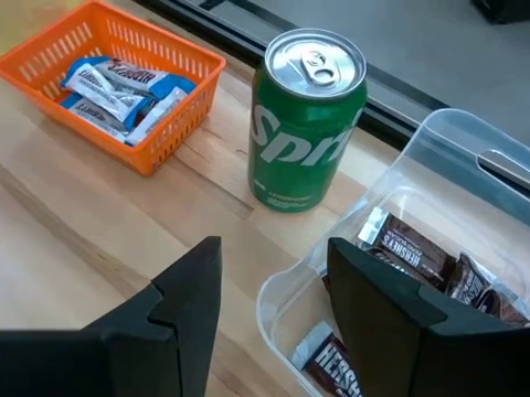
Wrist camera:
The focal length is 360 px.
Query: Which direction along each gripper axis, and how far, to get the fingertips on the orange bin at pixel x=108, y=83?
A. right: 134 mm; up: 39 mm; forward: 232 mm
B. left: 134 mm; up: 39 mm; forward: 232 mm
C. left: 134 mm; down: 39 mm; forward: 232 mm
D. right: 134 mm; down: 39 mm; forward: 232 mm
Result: B
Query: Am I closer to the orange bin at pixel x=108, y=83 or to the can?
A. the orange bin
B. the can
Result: B
